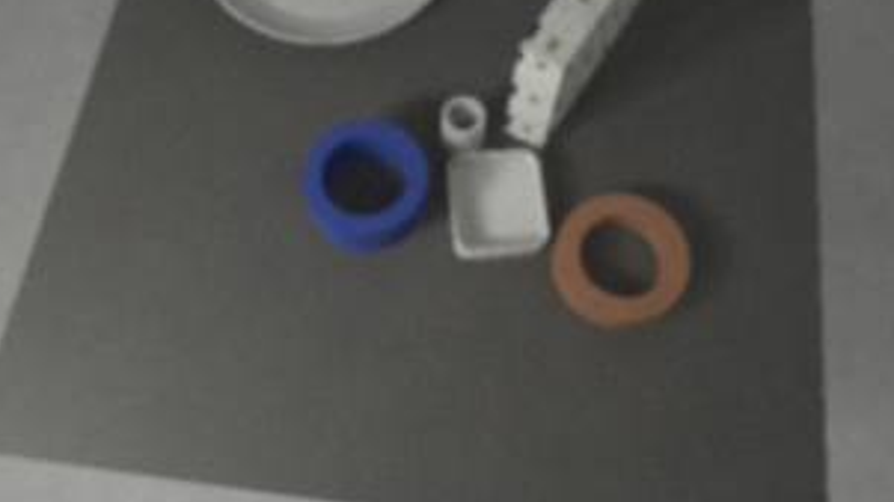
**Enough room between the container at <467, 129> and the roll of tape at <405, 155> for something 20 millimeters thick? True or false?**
true

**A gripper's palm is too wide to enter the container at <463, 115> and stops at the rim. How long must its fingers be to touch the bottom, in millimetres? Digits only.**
42

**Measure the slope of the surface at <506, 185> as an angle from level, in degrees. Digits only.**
0

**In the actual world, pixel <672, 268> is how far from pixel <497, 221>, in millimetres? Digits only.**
158

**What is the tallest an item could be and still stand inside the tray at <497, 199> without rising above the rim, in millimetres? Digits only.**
19

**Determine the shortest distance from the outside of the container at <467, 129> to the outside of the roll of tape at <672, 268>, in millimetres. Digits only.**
108

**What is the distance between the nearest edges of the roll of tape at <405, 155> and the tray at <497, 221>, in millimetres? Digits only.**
20

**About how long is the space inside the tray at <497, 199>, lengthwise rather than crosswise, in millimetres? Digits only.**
89

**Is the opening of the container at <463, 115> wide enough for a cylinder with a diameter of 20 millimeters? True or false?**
true

